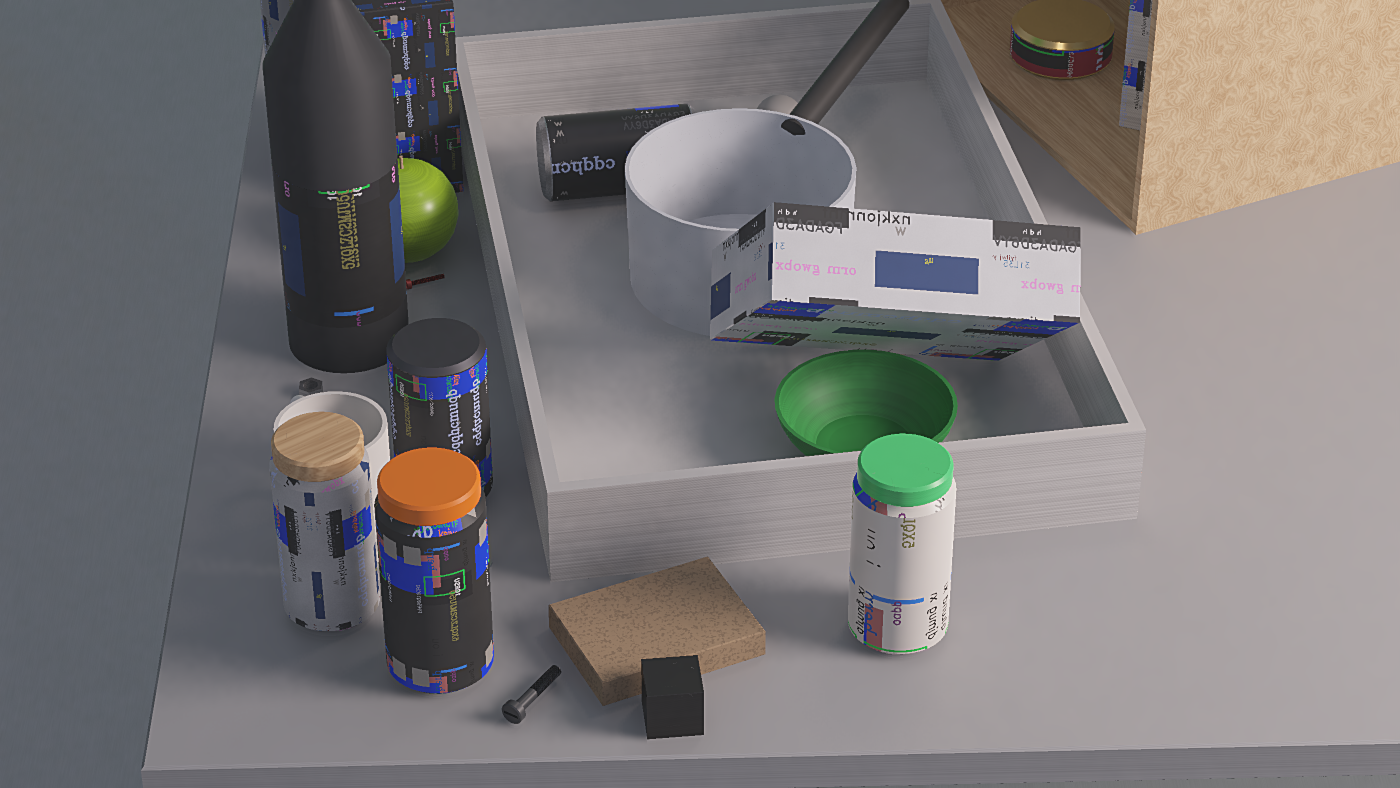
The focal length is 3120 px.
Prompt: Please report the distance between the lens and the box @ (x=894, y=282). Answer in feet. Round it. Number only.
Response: 7

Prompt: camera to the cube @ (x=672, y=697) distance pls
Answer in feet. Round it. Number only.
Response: 6

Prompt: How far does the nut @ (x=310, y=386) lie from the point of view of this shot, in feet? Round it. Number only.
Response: 7

